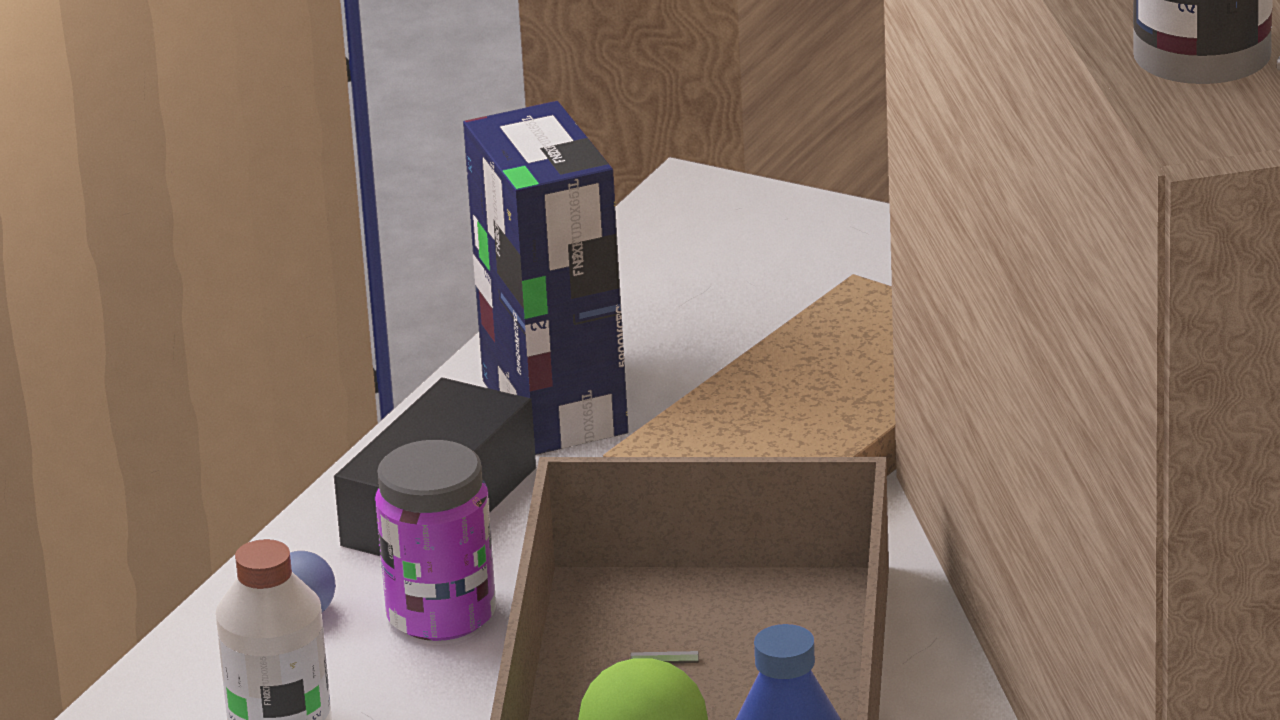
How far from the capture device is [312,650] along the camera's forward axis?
2.69m

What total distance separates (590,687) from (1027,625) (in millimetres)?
239

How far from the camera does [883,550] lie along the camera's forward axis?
277.8 centimetres

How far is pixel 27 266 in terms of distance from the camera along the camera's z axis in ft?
10.22

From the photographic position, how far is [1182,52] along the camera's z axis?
2.33m

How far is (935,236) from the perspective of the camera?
2.73m

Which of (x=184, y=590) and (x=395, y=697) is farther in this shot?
(x=184, y=590)

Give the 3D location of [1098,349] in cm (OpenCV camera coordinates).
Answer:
(22.5, -0.5, 241.3)

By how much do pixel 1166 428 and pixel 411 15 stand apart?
292.3 centimetres

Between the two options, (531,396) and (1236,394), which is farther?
(531,396)

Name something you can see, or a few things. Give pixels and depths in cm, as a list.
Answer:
- jar (435, 540): 276.6 cm
- bottle (272, 640): 267.0 cm

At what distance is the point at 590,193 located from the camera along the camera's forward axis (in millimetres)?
2905

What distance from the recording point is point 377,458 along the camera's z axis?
113.66 inches

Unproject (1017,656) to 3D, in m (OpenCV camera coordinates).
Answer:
(0.207, 0.162, 2.688)

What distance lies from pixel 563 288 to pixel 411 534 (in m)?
0.23

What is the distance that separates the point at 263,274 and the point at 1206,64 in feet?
3.86

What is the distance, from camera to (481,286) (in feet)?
9.87

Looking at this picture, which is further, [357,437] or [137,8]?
[357,437]
